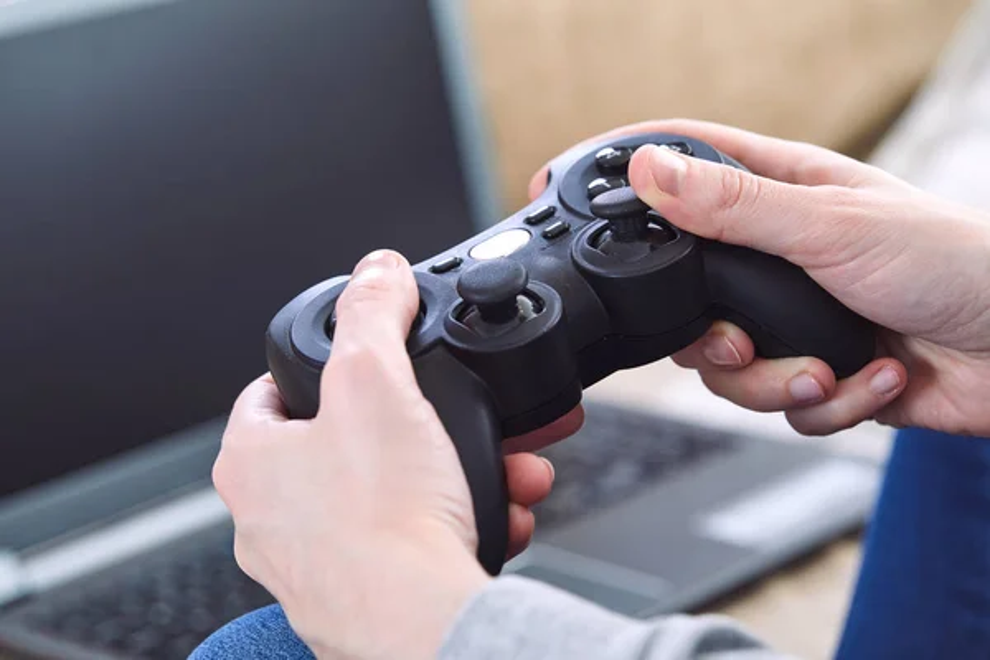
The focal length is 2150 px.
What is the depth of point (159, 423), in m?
0.780
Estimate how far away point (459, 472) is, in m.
0.477
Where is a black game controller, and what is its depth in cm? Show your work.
Position in the image: (570, 312)
Edge pixels: (278, 381), (797, 268)
Apparent size = √((797 - 278)² + (381 - 268)²) = 531 px
Physical size ≈ 13.0 cm
Distance = focal length × physical size / apparent size = 2150 × 13.0 / 531 = 52.6 cm
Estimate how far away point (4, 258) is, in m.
0.718
